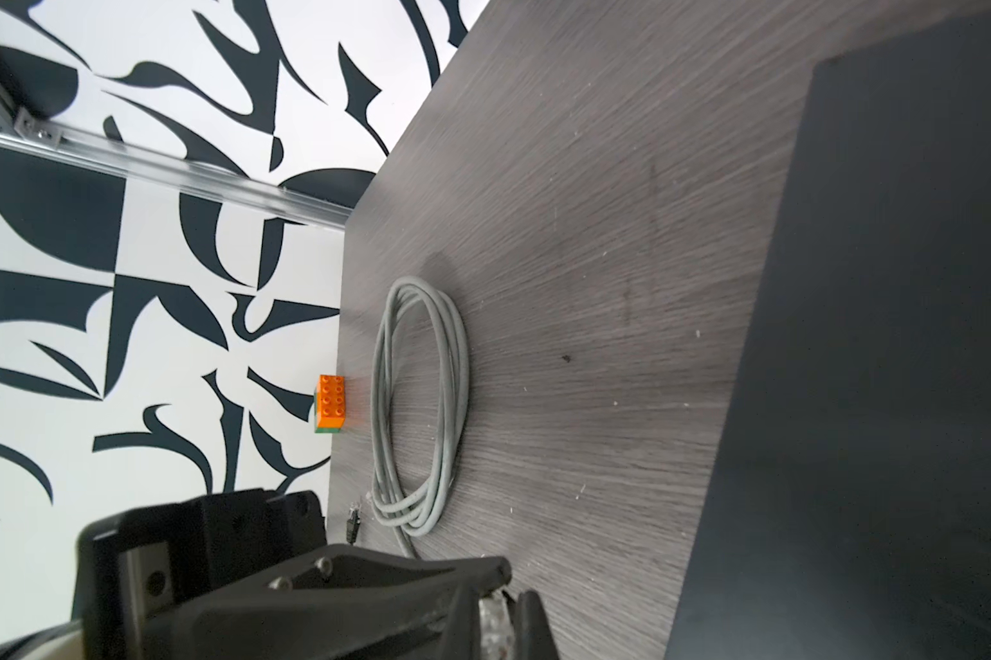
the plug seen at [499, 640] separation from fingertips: 19 millimeters
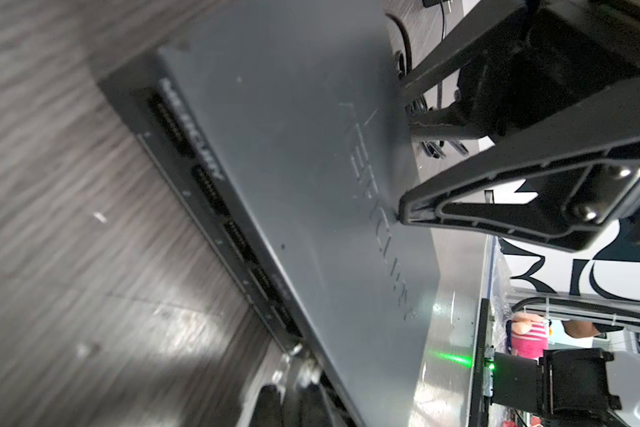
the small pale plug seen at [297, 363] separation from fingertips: 12 millimeters
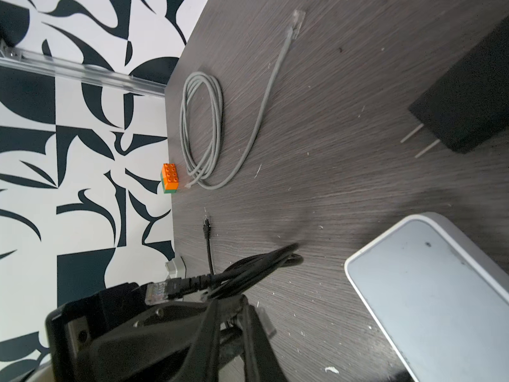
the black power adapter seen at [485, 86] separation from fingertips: 157 millimeters
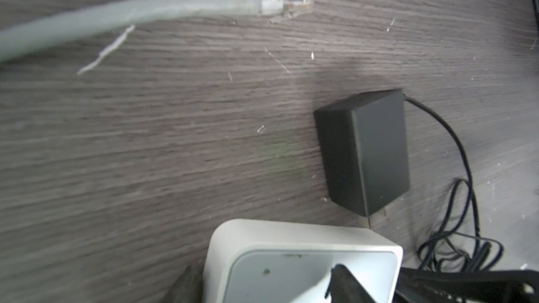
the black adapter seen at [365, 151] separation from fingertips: 67 millimeters
